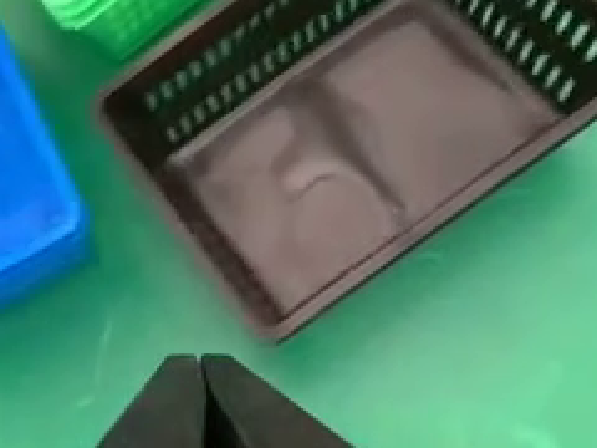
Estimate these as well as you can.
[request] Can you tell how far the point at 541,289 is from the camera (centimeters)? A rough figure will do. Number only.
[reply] 31
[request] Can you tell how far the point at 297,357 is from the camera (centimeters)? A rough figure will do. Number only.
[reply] 31
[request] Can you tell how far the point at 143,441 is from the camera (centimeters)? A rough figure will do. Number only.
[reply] 7
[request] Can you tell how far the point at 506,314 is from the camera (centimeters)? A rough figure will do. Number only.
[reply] 31
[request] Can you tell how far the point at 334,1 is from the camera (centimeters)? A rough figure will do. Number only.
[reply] 32
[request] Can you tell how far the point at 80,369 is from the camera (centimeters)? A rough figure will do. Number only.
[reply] 32
